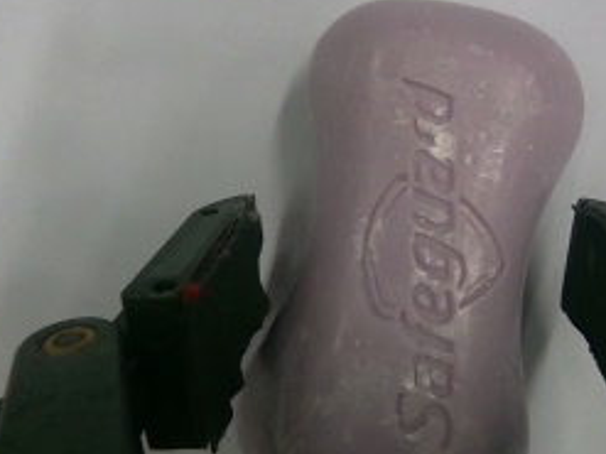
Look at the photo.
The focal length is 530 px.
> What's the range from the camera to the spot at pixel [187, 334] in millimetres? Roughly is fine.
67 millimeters or so.
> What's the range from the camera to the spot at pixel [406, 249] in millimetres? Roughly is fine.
83 millimeters or so.
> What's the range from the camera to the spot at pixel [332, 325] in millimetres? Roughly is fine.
85 millimeters or so.
